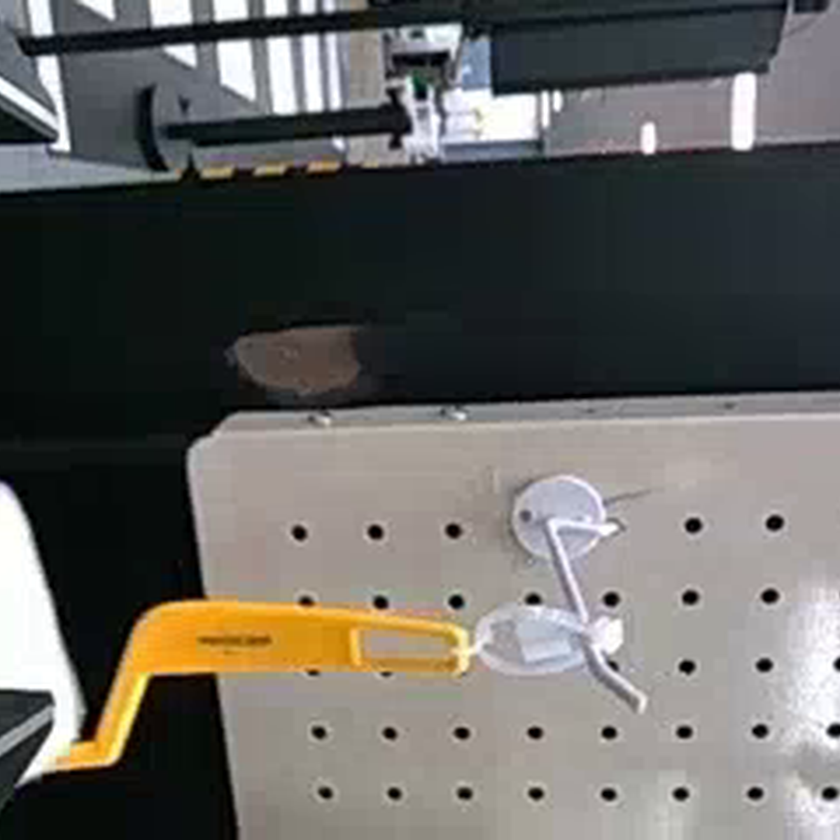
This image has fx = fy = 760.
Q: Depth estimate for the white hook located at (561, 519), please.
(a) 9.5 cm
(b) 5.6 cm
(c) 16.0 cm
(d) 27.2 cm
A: d
